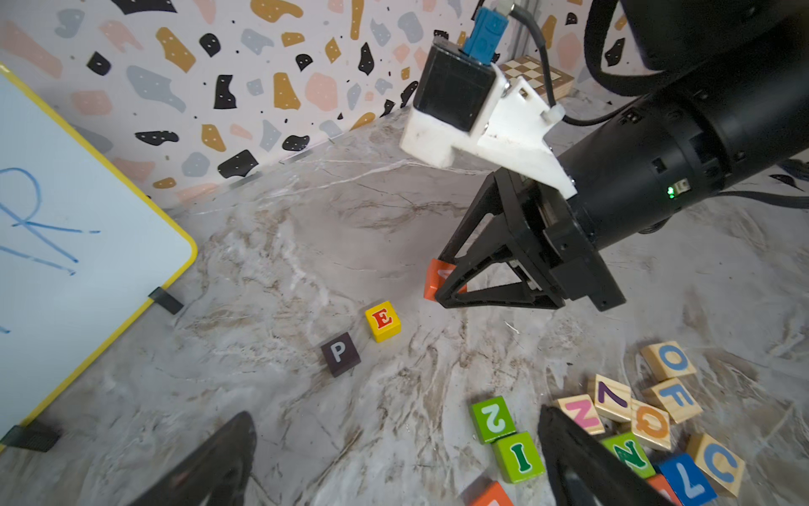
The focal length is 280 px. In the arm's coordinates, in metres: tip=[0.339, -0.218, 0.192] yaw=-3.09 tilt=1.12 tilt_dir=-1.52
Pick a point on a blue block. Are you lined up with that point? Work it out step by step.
Blue block: pixel (689, 483)
Where the gripper would land if lowered vertically: (402, 467)
Error right in the picture ~ 0.223 m
Error up in the picture ~ -0.012 m
Picture right, in the arm's axes = (cos(yaw), sin(yaw)) = (cos(-3.09), sin(-3.09)) = (-0.999, -0.052)
Picture up, in the arm's axes = (-sin(yaw), cos(yaw)) = (0.052, -0.999)
Move = error right * picture right + error up * picture up = 0.223 * (-0.999, -0.052) + (-0.012) * (0.052, -0.999) = (-0.223, 0.000) m
New position = tip + move = (0.339, -0.218) + (-0.223, 0.000) = (0.116, -0.218) m
Distance to move = sqrt((-0.223)**2 + 0.000**2) = 0.223 m
Lined up (within 0.02 m)? 0.223 >= 0.02, so no
